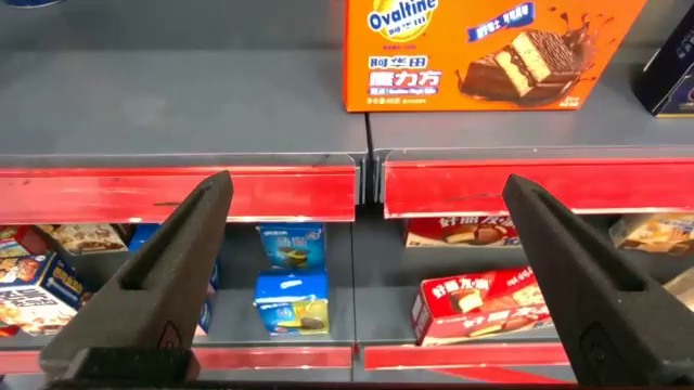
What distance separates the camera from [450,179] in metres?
0.23

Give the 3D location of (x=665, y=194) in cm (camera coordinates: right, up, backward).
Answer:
(21.6, 0.0, -23.7)

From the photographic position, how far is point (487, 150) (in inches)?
9.22

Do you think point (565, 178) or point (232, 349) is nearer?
point (565, 178)

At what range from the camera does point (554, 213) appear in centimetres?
10.2

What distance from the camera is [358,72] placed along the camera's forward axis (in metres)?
0.23

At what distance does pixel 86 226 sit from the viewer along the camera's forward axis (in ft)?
1.89

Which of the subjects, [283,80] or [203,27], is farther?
[203,27]

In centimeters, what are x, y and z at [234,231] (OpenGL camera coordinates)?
(-20.6, -6.9, -66.0)

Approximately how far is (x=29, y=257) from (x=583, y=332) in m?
0.61

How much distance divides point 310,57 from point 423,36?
127 mm

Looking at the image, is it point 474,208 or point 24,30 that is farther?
point 24,30

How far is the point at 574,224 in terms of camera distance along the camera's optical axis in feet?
0.31

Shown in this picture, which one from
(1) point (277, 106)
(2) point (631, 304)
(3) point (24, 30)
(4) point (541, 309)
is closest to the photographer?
(2) point (631, 304)

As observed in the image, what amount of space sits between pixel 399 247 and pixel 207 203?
0.58 metres

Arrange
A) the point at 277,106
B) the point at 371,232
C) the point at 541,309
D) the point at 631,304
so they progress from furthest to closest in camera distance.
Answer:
the point at 371,232 → the point at 541,309 → the point at 277,106 → the point at 631,304

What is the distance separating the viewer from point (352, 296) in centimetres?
60.2

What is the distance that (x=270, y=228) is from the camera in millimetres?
522

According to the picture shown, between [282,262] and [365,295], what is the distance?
0.15 m

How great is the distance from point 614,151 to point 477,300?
1.006ft

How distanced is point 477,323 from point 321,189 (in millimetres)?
383

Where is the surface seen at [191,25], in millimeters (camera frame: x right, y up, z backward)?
(-156, 171, -355)

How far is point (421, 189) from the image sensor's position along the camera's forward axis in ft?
0.77
